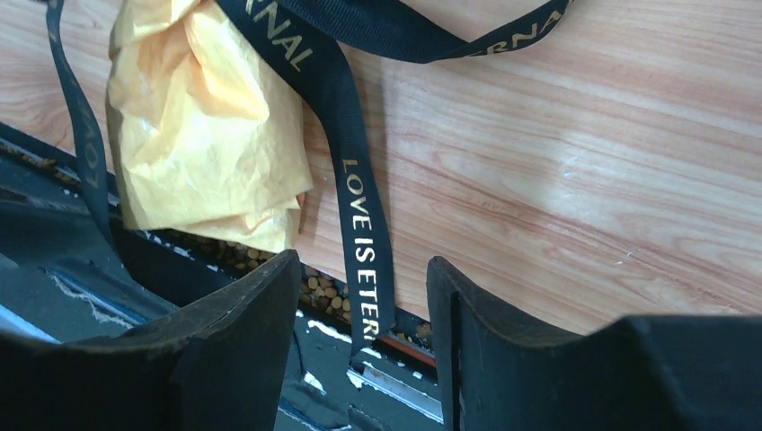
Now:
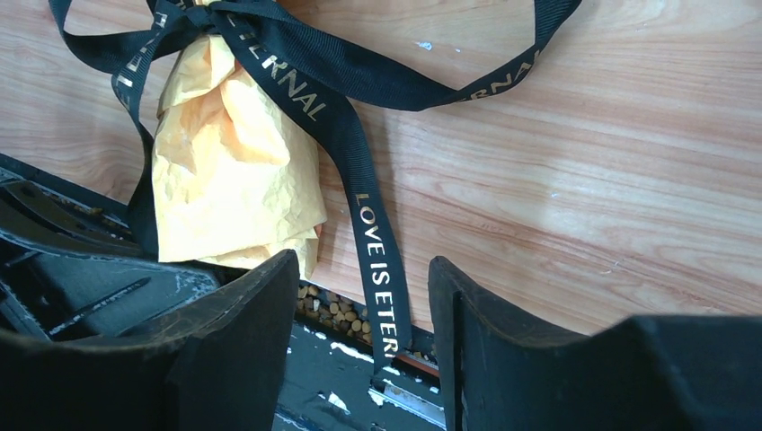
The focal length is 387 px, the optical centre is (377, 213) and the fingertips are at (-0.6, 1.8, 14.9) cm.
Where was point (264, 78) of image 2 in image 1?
[237, 11]
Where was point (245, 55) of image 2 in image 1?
out of view
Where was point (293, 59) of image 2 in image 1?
out of view
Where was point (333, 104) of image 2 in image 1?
[322, 51]
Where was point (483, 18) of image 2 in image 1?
out of view
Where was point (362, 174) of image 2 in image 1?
[352, 138]
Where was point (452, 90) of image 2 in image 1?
[463, 41]
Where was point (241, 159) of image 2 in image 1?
[211, 113]
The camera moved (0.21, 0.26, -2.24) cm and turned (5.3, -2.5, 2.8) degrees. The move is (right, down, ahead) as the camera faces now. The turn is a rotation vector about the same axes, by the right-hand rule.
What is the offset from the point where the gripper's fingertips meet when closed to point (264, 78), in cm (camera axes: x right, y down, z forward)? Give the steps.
Same point in image 1: (237, 11)
Lens distortion: small
With the camera's turn undone = (237, 11) rotated by (-5.3, 2.5, -2.8) degrees = (253, 63)
Disparity in y = 63 - 78 = -15 px
Pixels from centre = 63 - 213 = -150 px
Depth = (focal length * move down - pixels from centre * move ahead) / disparity = (387 * 0.26 - (-150) * (-2.24)) / (-15) = (100.62 - 336) / (-15) = -235.38 / (-15) = 15.7 cm
Right of the camera = (x - centre x) * depth / focal length = (264 - 377) * 15.7 / 387 = -4.6 cm
Down from the camera = (y - centre y) * depth / focal length = (78 - 213) * 15.7 / 387 = -5.5 cm
Offset = (right, down, depth) - fingertips = (-4.6, -5.5, 15.7) - (-0.6, 1.8, 14.9) = (-4.0, -7.3, 0.8) cm
Between the fingers? no
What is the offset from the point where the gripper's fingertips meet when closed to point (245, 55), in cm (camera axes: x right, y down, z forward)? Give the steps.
Same point in image 1: out of view, so can't triangulate
Estimated depth ≈ 15.3 cm
Right of the camera = (x - centre x) * depth / focal length = (245 - 377) * 15.3 / 387 = -5.2 cm
Down from the camera = (y - centre y) * depth / focal length = (55 - 213) * 15.3 / 387 = -6.2 cm
Offset = (right, down, depth) - fingertips = (-5.2, -6.2, 15.3) - (-0.6, 1.8, 14.9) = (-4.6, -8.0, 0.4) cm
Between the fingers? no
